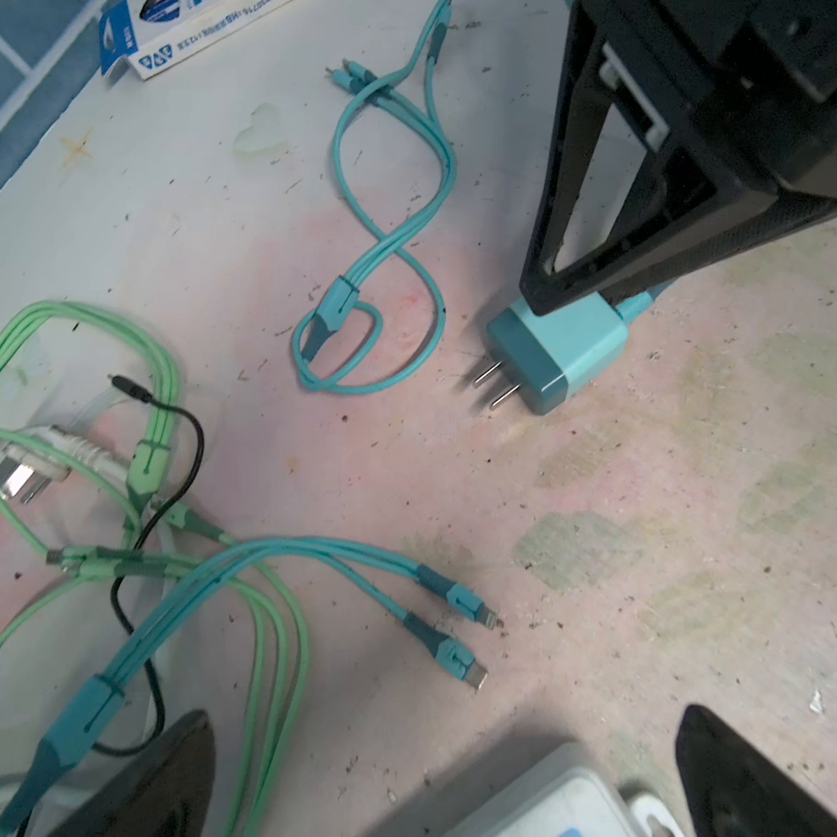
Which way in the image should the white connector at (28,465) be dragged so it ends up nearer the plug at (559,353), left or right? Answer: Right.
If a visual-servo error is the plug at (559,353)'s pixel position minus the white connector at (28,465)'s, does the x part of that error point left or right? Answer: Right.
